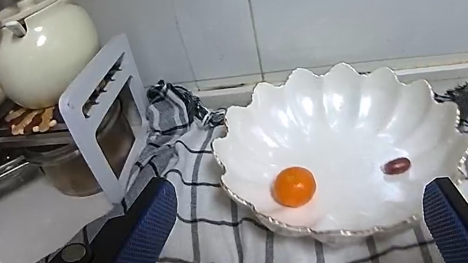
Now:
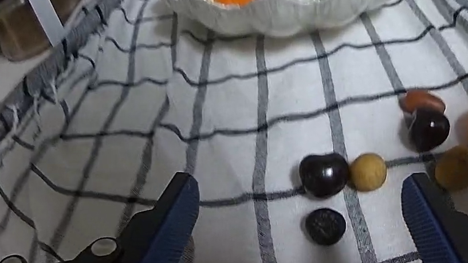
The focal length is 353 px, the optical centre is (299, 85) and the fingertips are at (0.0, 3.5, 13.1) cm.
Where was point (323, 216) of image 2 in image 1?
out of view
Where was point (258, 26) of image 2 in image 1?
[323, 241]
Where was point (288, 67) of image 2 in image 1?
out of view
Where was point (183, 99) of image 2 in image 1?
out of view
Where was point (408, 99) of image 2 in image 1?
out of view
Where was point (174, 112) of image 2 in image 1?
out of view
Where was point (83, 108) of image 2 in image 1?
out of view
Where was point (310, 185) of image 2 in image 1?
out of view
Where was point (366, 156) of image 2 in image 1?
out of view
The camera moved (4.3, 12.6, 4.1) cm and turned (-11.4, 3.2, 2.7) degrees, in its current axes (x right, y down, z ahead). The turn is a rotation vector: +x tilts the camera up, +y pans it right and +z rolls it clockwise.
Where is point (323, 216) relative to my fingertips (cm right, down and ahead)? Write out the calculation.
In image 1: out of view, so can't triangulate
Depth by eye ≈ 18.3 cm
Right of the camera ≈ 1.3 cm
Down from the camera ≈ 7.1 cm
From the fingertips = (right, down, depth) − fingertips = (1.3, 7.1, 18.3) − (0.0, 3.5, 13.1) = (1.3, 3.6, 5.2) cm
Between the fingers? no
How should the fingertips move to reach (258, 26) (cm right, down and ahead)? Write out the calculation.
In image 1: (323, 241)
Lens distortion: too large to triangulate
Depth by eye ≈ 28.1 cm
Right of the camera = (x − centre x) × depth ÷ focal length = (258 − 299) × 28.1 ÷ 353 = -3.3 cm
Down from the camera = (y − centre y) × depth ÷ focal length = (26 − 85) × 28.1 ÷ 353 = -4.7 cm
From the fingertips = (right, down, depth) − fingertips = (-3.3, -4.7, 28.1) − (0.0, 3.5, 13.1) = (-3.3, -8.2, 15.0) cm
Between the fingers? no
